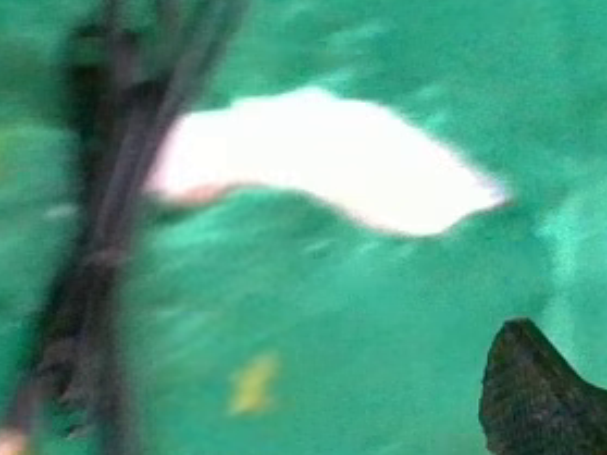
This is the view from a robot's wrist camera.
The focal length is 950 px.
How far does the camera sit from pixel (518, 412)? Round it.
6 inches, roughly.

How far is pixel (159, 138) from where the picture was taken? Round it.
I'd say 9 inches.

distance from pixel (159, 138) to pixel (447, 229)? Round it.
They're about 3 inches apart.

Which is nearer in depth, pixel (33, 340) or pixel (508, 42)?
It looks like pixel (33, 340) is nearer.

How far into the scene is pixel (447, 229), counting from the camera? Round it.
The camera is 10 inches from pixel (447, 229).

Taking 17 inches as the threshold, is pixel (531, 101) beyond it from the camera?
no

